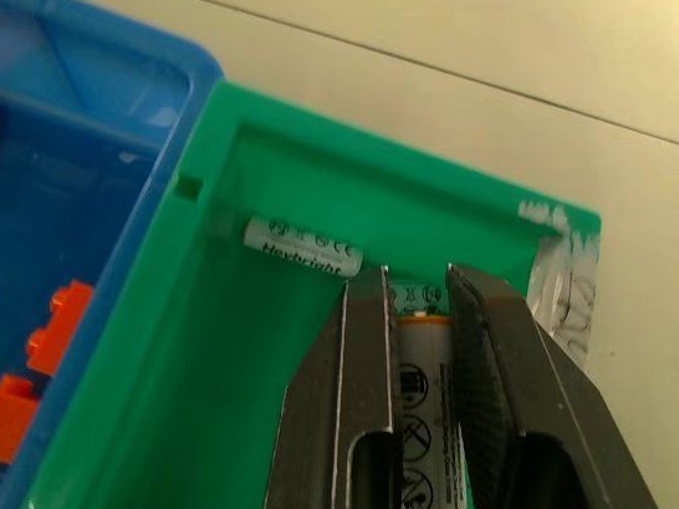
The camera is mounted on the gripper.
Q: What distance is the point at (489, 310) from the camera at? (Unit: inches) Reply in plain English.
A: Measured from the camera, the point at (489, 310) is 2.8 in away.
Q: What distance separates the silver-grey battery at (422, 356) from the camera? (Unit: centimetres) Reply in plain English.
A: The silver-grey battery at (422, 356) appears at a camera distance of 8.4 cm.
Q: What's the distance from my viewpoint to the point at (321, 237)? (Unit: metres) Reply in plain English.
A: The camera is separated from the point at (321, 237) by 0.180 m.
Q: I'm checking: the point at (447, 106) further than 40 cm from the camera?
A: nope
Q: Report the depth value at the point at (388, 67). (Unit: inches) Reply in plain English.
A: In camera coordinates, the point at (388, 67) has a depth of 9.3 in.
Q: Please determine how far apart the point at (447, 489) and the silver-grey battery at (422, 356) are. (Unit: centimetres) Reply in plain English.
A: The vector from the point at (447, 489) to the silver-grey battery at (422, 356) has a length of 2.1 cm.
